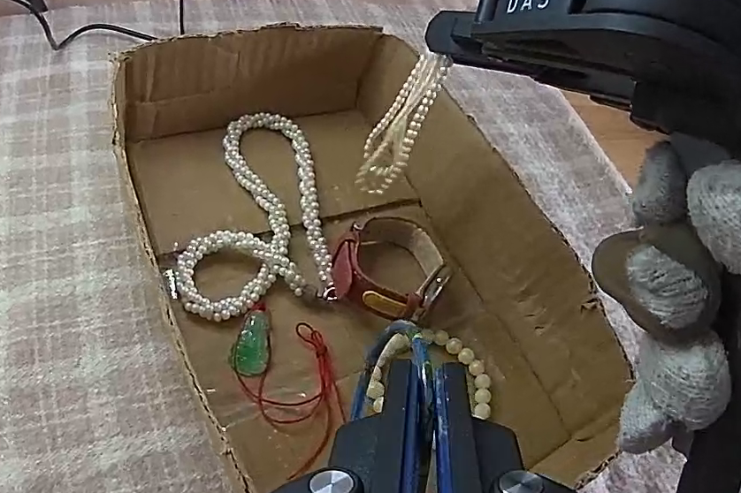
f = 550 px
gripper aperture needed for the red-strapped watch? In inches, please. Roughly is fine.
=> About 2 in, judging by the image.
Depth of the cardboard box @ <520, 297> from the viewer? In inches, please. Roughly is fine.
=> Roughly 11 in from the viewpoint.
